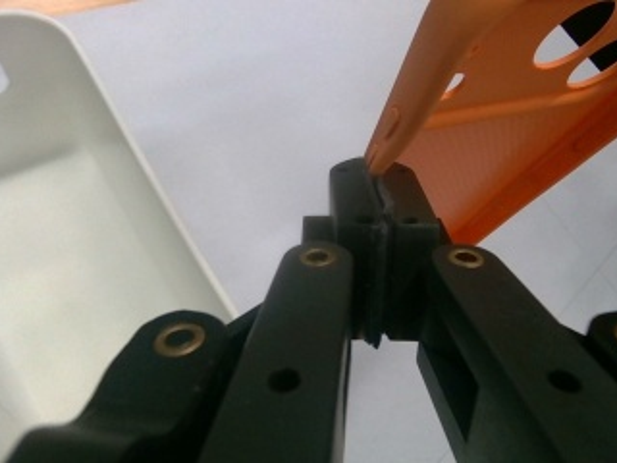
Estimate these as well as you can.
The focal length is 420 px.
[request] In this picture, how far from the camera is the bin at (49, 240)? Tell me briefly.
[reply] Its depth is about 24.0 cm.
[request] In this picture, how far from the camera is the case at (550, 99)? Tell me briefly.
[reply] Its depth is about 12.2 cm.
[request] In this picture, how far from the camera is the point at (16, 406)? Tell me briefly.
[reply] Its depth is about 20.8 cm.
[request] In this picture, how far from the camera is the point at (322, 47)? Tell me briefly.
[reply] Its depth is about 36.6 cm.
